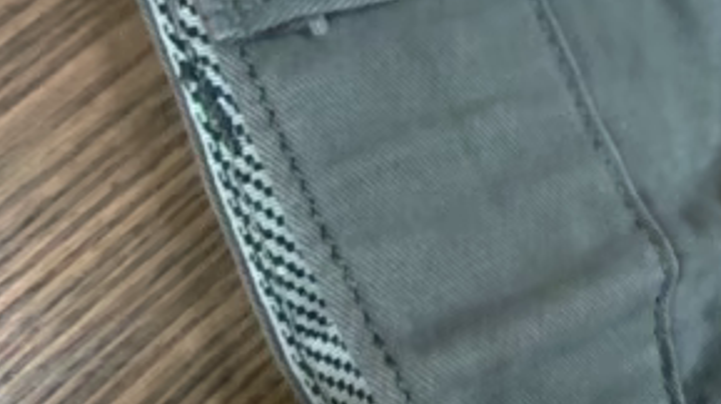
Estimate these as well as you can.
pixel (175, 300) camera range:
98 mm.
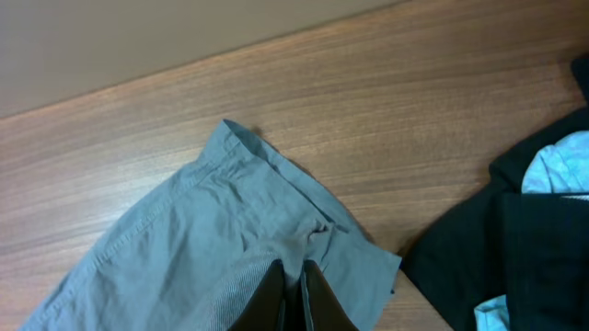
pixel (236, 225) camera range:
364 mm.
